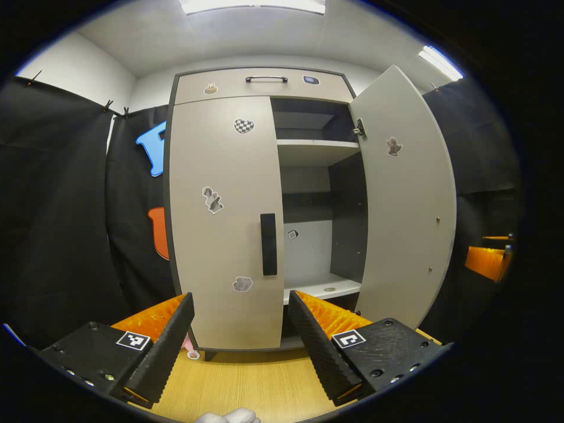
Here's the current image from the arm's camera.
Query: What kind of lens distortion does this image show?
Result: Wide-angle fisheye distortion
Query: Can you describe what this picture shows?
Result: A fisheye view past two black gripper fingers shows a tall, pale cabinet with stickers on it and its right door open, standing on a light wooden floor with black curtains around it.
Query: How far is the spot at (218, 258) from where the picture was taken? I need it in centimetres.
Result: 39.2
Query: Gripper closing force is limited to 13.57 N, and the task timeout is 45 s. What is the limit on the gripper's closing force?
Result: 13.57 N
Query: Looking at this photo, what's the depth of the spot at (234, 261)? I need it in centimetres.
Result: 39.9
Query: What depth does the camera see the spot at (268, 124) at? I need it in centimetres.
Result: 40.9
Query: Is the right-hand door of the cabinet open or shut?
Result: Open
